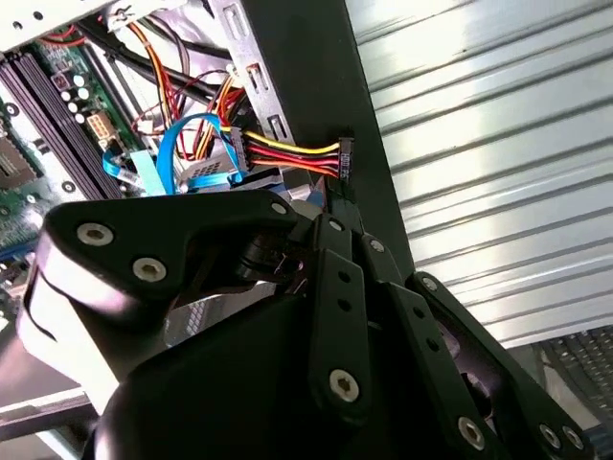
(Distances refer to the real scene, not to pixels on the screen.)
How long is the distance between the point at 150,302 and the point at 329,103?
0.384ft

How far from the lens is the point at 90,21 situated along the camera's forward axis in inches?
9.07

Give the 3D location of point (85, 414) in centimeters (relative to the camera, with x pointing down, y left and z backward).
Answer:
(13.3, 15.7, -26.8)

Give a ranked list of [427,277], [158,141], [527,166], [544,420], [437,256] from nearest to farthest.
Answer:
[544,420] → [427,277] → [158,141] → [527,166] → [437,256]

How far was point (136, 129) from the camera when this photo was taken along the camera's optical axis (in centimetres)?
32.7

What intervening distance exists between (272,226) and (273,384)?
5.1 cm

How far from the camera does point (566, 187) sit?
1.220 ft

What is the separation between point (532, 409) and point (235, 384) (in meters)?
0.069

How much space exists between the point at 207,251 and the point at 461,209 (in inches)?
13.45

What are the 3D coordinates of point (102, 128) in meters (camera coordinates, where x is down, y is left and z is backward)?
(-0.081, 0.167, -0.308)

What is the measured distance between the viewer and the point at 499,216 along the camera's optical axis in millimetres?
390

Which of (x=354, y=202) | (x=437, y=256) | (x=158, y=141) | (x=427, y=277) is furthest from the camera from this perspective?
(x=437, y=256)

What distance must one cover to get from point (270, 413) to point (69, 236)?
1.89 inches

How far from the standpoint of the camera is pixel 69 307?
0.069m

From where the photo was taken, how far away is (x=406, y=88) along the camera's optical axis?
1.056ft

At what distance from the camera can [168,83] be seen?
249 millimetres

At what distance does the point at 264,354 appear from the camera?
0.238 feet

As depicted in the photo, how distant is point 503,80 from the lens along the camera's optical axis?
12.54 inches

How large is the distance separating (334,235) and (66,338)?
7.3 cm

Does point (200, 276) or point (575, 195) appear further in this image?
point (575, 195)

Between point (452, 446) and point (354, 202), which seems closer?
point (452, 446)

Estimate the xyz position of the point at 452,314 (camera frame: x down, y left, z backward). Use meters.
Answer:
(0.026, -0.043, -0.111)

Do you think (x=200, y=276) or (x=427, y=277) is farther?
(x=427, y=277)
